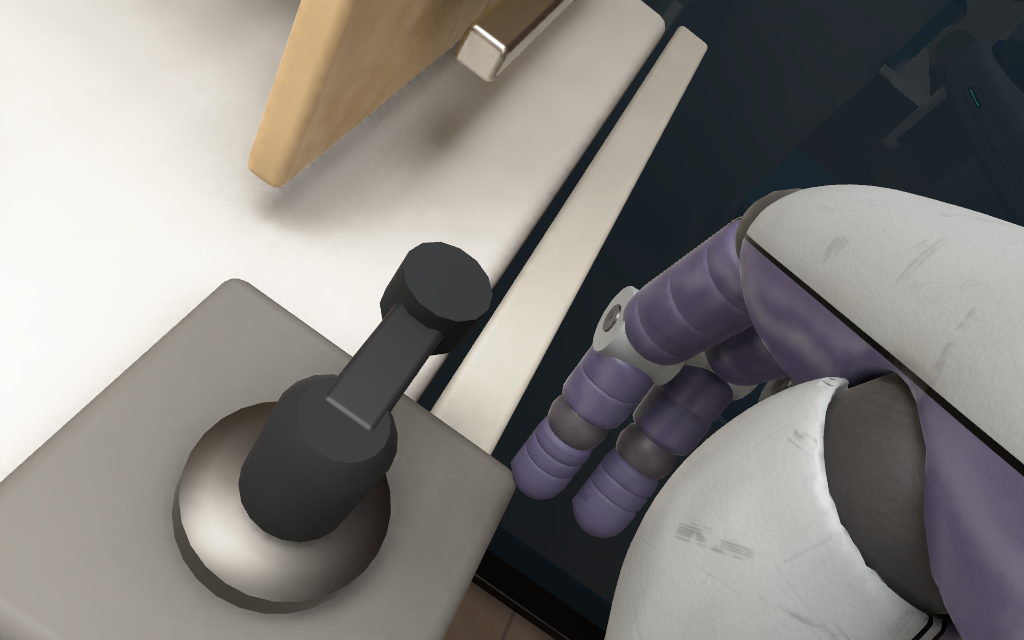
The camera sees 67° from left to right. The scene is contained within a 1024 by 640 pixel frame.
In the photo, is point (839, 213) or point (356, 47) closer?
point (839, 213)

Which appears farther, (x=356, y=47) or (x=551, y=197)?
(x=551, y=197)

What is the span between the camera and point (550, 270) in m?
0.320

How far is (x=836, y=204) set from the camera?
0.109m

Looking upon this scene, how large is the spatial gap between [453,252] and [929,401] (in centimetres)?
13.7

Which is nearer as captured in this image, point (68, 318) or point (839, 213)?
point (839, 213)

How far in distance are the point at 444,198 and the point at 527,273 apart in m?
0.046

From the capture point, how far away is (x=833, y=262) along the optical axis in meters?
0.097

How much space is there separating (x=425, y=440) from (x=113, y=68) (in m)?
0.173

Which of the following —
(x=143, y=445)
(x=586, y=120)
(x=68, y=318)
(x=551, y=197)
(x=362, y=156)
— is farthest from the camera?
(x=586, y=120)

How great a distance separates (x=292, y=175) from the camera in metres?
0.248

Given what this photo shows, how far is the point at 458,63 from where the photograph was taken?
0.375 m

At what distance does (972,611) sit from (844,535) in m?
0.014

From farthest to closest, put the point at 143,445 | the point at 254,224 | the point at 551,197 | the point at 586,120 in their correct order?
the point at 586,120 → the point at 551,197 → the point at 254,224 → the point at 143,445

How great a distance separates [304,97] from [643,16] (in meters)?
0.351

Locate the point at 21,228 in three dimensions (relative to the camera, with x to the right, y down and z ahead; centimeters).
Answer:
(-14.1, -2.6, 22.2)

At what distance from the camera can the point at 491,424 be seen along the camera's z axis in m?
0.262

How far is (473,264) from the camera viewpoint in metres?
0.196

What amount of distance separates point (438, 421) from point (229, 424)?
66 millimetres

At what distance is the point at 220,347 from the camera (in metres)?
0.215

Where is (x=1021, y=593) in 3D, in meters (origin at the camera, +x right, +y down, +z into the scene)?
(0.038, 0.020, 0.057)

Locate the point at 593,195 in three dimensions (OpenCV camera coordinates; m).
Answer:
(0.038, -0.059, 0.364)

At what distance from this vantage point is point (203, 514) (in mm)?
176
